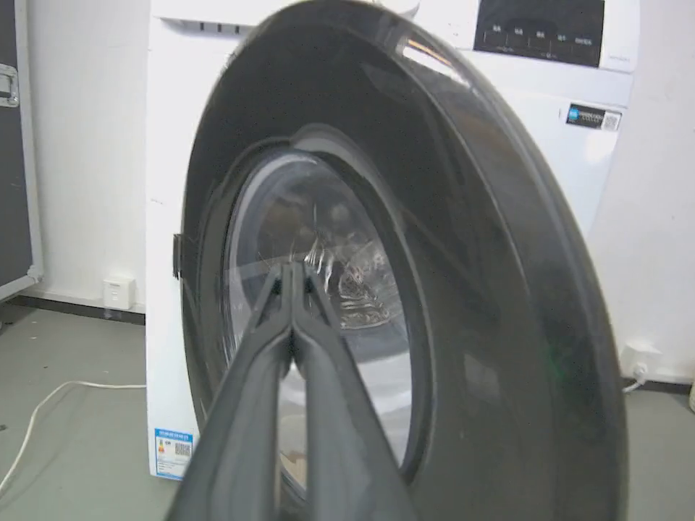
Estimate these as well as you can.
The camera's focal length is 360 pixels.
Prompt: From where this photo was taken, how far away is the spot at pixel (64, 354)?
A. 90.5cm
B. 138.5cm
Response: A. 90.5cm

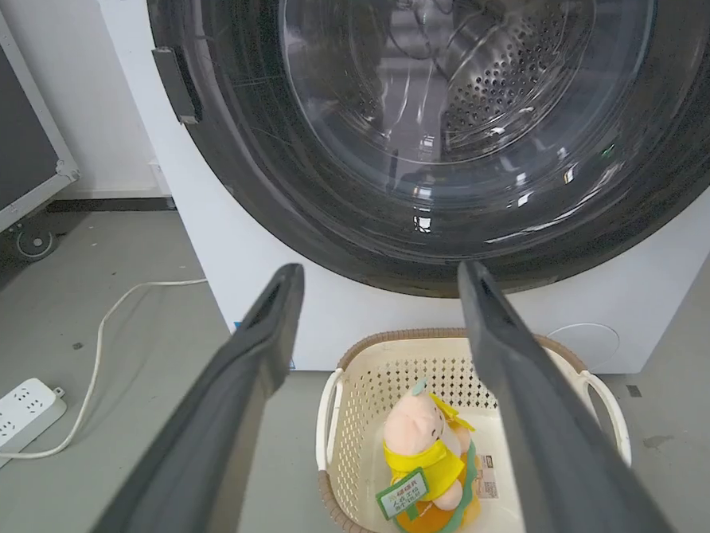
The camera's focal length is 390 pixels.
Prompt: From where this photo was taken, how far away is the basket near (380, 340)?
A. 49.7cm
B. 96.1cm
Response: A. 49.7cm

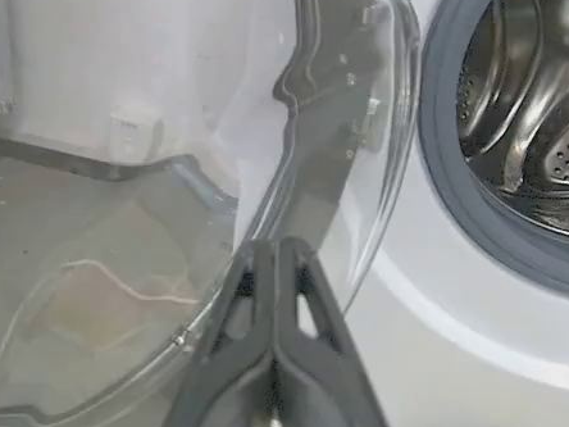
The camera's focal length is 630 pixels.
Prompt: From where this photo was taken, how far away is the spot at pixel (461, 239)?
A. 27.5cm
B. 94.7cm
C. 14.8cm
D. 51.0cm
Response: D. 51.0cm

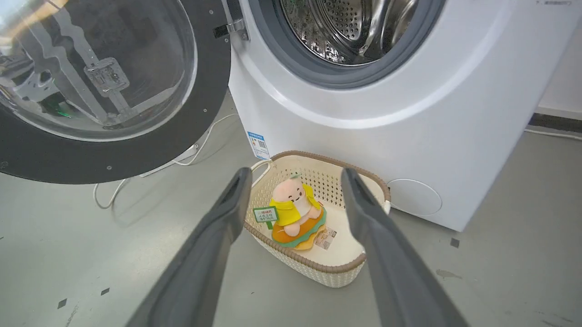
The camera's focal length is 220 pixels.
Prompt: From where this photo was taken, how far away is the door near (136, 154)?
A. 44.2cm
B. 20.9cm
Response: A. 44.2cm

